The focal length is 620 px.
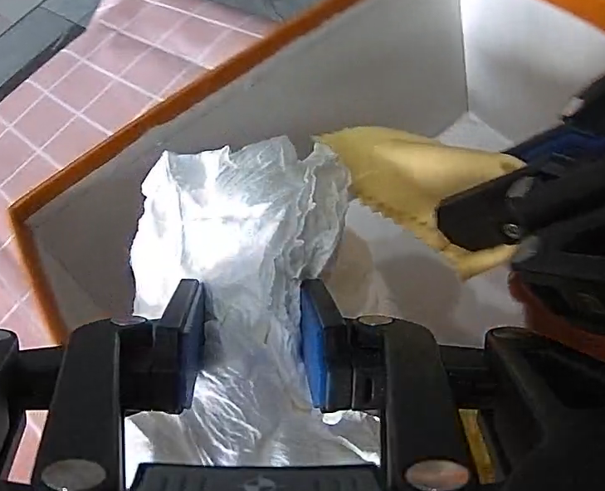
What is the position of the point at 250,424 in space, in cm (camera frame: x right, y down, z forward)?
(-1.1, 3.9, 12.9)

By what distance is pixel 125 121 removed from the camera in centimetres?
34.6

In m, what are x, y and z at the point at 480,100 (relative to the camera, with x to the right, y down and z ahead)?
(0.091, -0.071, 0.296)

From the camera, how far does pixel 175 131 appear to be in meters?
0.21

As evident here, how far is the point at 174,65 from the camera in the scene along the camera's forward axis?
1.194ft

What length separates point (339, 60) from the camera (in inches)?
9.49

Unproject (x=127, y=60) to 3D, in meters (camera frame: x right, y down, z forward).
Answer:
(-0.115, -0.119, 0.379)

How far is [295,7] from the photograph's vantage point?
109.5 centimetres

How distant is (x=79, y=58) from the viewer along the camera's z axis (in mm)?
397

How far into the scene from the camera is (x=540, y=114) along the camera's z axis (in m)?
0.27

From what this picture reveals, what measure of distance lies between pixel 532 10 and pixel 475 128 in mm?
80

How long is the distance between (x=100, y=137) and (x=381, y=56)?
0.589ft

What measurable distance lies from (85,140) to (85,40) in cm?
11.1

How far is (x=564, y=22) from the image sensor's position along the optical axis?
0.22 metres

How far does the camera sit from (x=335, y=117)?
257 mm
